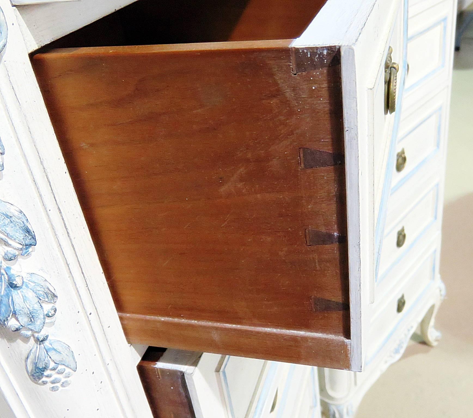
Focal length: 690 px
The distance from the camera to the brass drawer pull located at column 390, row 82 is 0.601 metres.
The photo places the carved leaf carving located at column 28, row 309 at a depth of 0.538 metres.
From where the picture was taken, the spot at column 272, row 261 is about 0.560 metres away.
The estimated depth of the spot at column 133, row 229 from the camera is 0.575 metres.
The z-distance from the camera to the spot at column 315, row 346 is 0.577 metres.
